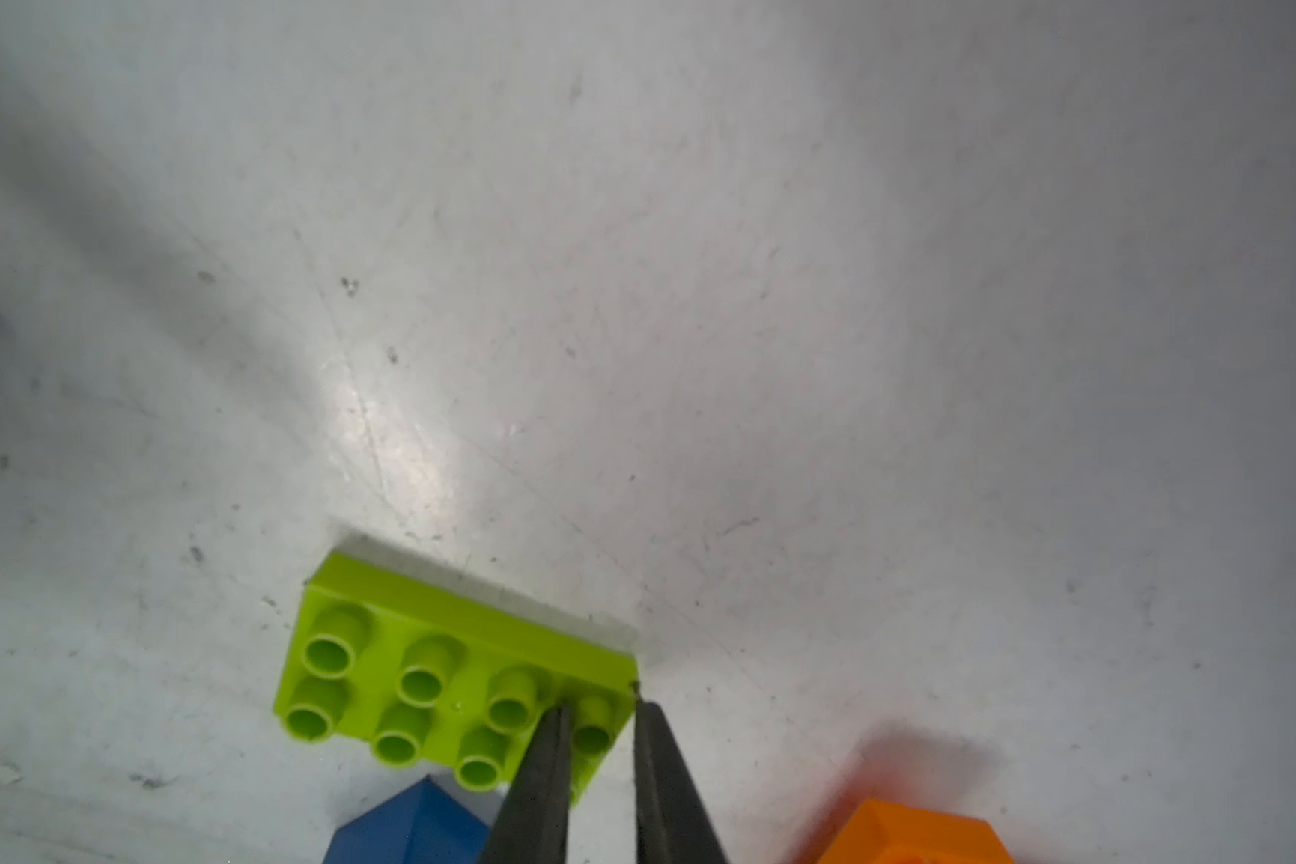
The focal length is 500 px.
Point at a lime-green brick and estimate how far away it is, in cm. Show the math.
Pixel: (417, 671)
Opposite edges: (430, 760), (484, 606)
Apparent size = √((484 − 430)² + (760 − 606)²) = 163 px
Actual size ≈ 3.1 cm
Depth = focal length × actual size / apparent size = 500 × 3.1 / 163 = 9.5 cm
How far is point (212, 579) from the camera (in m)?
0.093
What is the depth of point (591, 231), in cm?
7.4
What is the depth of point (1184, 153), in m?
0.074
